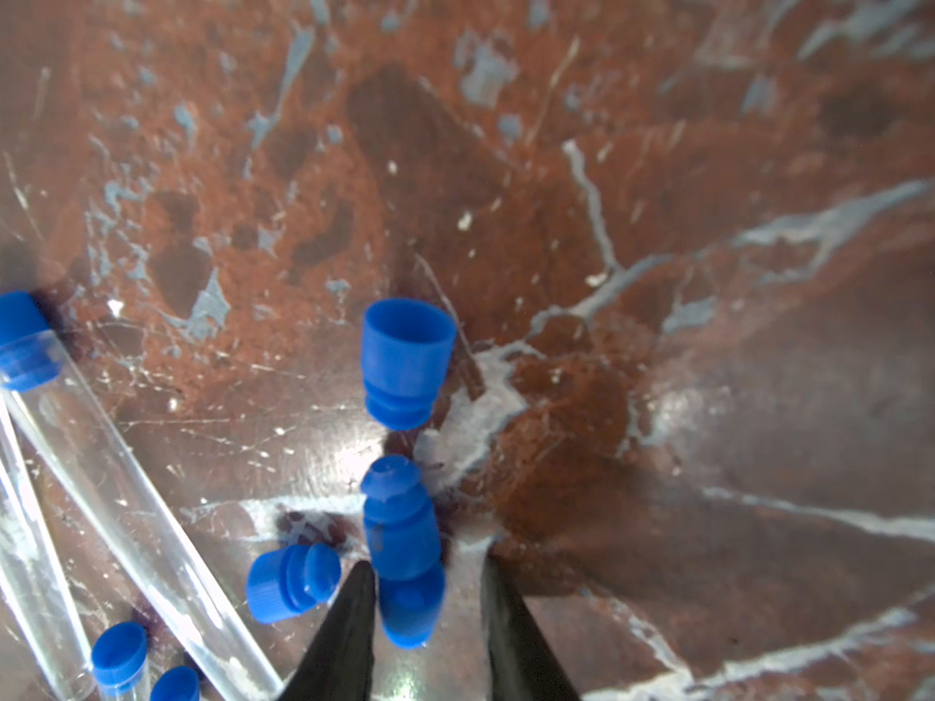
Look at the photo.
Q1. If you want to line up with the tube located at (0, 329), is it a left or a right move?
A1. left

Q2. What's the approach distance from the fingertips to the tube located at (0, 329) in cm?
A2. 1.9 cm

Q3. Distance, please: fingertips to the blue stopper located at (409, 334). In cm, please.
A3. 6.2 cm

